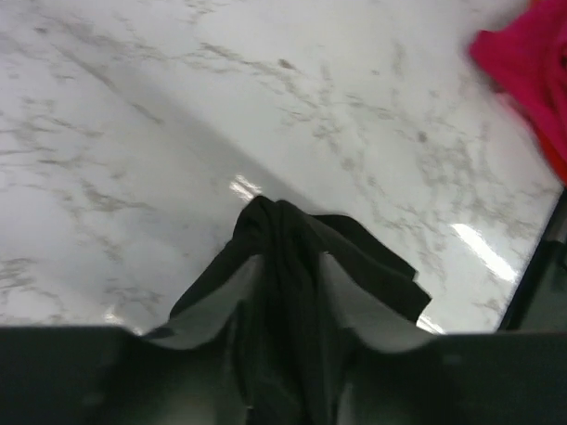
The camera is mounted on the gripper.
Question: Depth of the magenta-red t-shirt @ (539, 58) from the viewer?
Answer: 37.3 cm.

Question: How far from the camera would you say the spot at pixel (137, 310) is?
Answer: 27.8 cm.

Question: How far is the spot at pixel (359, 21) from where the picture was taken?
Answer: 35.1 cm.

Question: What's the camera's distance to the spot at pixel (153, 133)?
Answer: 28.2 cm.

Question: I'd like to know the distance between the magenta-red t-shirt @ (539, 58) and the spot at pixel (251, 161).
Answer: 32.6 cm.

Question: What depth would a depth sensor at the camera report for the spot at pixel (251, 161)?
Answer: 31.1 cm.

